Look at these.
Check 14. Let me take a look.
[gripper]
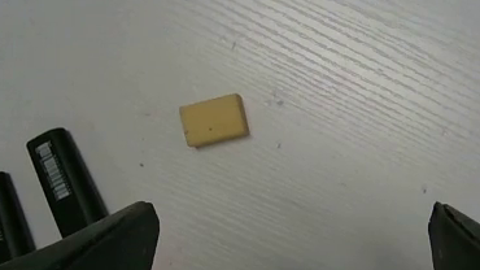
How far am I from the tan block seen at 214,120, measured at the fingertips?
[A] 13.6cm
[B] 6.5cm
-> [A] 13.6cm
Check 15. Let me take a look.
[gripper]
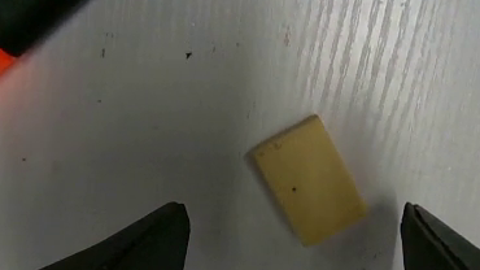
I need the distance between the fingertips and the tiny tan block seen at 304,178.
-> 1.2cm
